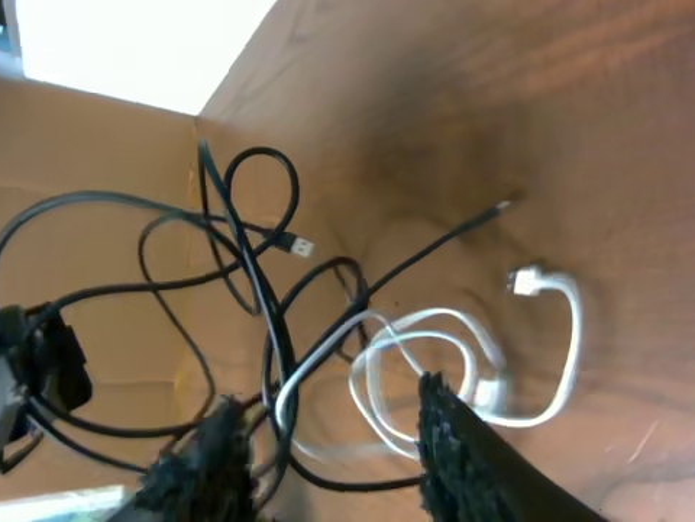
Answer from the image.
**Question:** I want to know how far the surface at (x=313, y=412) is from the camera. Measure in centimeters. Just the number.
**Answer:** 49.6

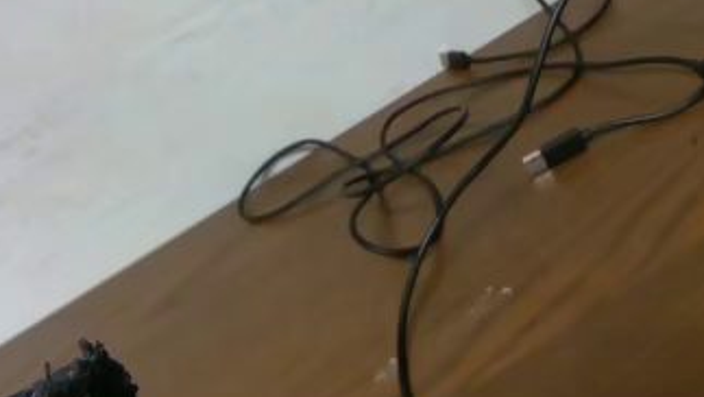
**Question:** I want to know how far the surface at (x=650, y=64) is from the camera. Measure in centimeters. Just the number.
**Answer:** 45.2

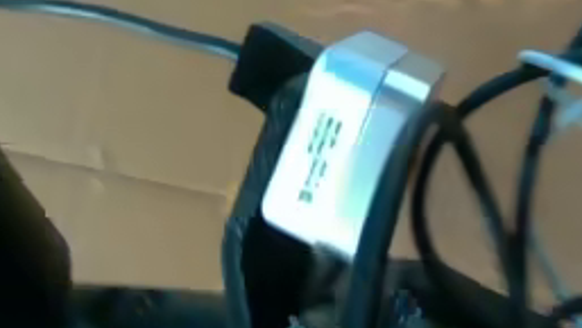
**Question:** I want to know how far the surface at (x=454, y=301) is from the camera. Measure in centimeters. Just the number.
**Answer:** 18.7

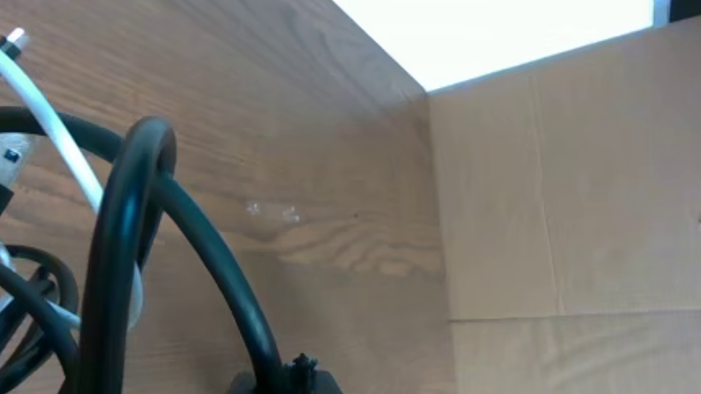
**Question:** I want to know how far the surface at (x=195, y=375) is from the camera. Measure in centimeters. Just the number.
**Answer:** 37.1

